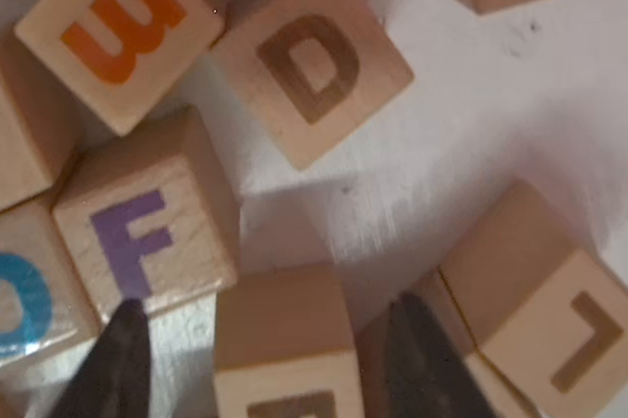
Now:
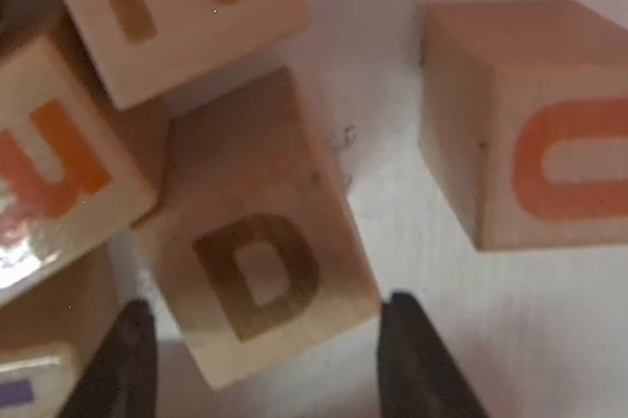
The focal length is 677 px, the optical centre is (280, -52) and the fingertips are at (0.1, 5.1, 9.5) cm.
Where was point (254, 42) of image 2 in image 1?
out of view
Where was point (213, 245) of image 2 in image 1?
[272, 49]
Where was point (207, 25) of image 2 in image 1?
out of view
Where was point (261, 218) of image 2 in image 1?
[302, 19]
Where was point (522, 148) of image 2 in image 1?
out of view
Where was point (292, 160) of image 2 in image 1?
out of view
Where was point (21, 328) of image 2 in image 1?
[147, 152]
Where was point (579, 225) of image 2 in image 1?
out of view
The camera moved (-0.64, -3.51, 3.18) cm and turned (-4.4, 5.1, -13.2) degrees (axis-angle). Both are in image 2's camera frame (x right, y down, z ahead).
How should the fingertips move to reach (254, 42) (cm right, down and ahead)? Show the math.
Match in image 1: out of view, so can't triangulate
Depth by eye ≈ 9.5 cm
Right of the camera = (x − centre x) × depth ÷ focal length = (254 − 280) × 9.5 ÷ 677 = -0.4 cm
Down from the camera = (y − centre y) × depth ÷ focal length = (42 − (-52)) × 9.5 ÷ 677 = 1.3 cm
Offset = (right, down, depth) − fingertips = (-0.4, 1.3, 9.5) − (0.1, 5.1, 9.5) = (-0.5, -3.8, 0.0) cm
Between the fingers? no
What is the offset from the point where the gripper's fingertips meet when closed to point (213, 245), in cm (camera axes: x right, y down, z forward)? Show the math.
Match in image 1: (272, 49)
Lens distortion: small
Without the rotation = (272, 49) rotated by (4.4, -5.1, 13.2) degrees = (195, -14)
Parallax in y = -14 − 245 = -259 px
Pixels from centre = -14 − (-52) = 38 px
Depth = (focal length × move down − pixels from centre × move ahead) ÷ parallax = (677 × (-3.51) − 38 × 3.18) ÷ (-259) = (-2376.27 − 120.84) ÷ (-259) = -2497.11 ÷ (-259) = 9.6 cm
Right of the camera ≈ -1.0 cm
Down from the camera ≈ 4.0 cm
Offset = (right, down, depth) − fingertips = (-1.0, 4.0, 9.6) − (0.1, 5.1, 9.5) = (-1.1, -1.1, 0.1) cm
Between the fingers? maybe
